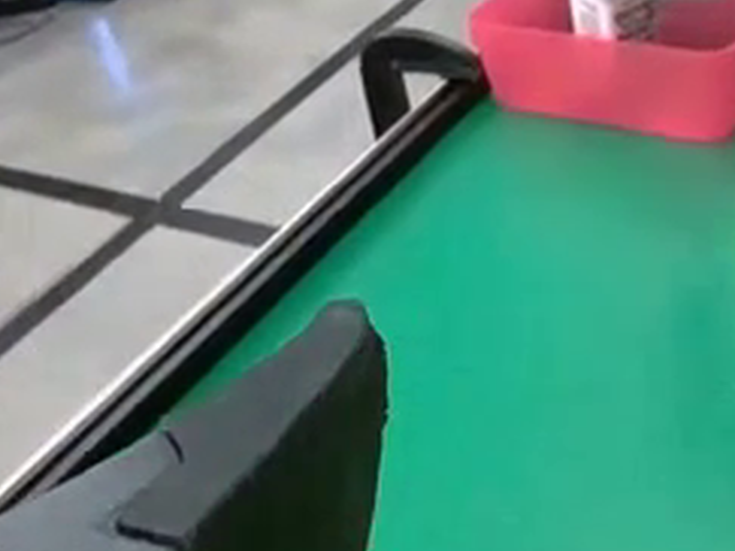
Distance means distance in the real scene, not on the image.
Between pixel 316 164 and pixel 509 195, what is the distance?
1880 mm

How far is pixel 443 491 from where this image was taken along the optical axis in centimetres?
43.7

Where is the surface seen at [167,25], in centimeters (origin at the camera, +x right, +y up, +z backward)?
(-66.9, 85.6, -342.6)

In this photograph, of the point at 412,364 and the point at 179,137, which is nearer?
the point at 412,364

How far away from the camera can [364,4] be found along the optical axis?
10.560 ft

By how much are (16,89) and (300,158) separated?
4.037 feet

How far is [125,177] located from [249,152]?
31.9 cm

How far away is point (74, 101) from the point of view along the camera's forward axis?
3.07 m

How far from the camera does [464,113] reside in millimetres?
698

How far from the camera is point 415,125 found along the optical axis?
677mm

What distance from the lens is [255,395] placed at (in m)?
0.08

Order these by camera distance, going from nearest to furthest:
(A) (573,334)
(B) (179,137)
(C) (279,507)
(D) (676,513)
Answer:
(C) (279,507) < (D) (676,513) < (A) (573,334) < (B) (179,137)

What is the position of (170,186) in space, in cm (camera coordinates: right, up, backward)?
(-47.4, 22.6, -252.4)

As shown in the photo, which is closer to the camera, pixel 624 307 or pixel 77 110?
pixel 624 307

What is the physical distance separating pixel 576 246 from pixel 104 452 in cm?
26.5

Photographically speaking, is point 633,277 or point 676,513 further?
point 633,277

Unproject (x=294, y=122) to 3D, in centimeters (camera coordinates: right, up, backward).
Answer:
(-18.6, 41.2, -266.3)

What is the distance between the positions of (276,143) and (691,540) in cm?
227.9

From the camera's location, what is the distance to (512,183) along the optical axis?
0.61m

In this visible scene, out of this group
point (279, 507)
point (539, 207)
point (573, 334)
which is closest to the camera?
point (279, 507)

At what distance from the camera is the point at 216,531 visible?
6.5 cm

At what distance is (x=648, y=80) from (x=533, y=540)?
0.32 metres

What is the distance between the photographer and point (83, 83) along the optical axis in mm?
3190
